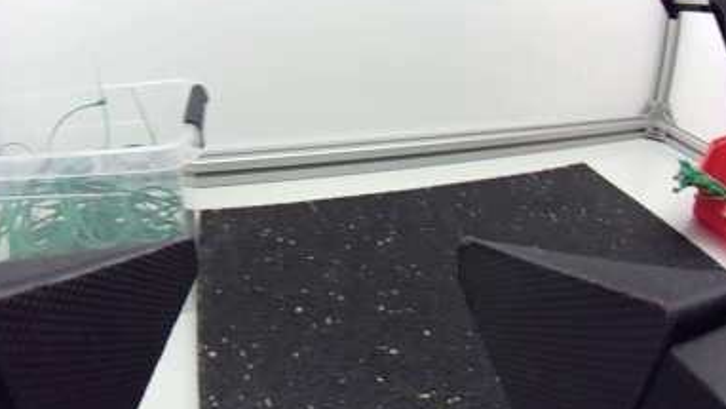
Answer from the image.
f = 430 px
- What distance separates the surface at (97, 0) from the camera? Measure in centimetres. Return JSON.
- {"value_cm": 43.3}
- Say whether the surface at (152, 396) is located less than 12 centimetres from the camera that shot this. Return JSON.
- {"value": false}
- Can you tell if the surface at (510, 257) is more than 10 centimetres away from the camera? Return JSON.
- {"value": false}
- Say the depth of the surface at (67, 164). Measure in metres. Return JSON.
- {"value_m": 0.247}
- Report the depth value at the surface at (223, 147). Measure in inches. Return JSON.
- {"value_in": 23.4}
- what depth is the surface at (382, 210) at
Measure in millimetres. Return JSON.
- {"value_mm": 527}
